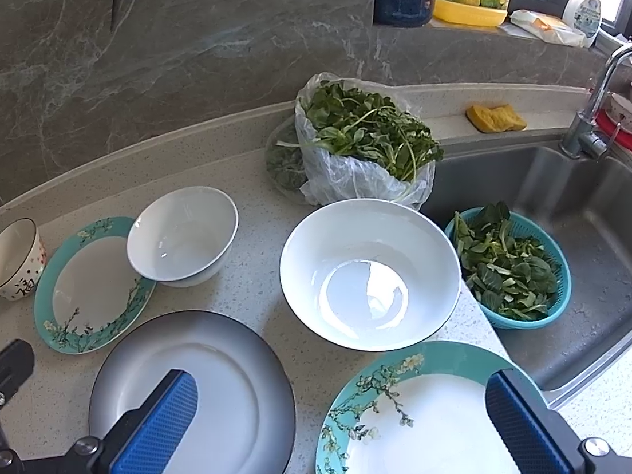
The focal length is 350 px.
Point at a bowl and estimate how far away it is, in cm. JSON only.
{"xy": [368, 273], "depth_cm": 35.8}
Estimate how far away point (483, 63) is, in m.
0.507
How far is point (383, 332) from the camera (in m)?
0.321
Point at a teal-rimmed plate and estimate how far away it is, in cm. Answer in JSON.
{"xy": [89, 297], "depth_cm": 33.5}
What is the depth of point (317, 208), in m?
0.420
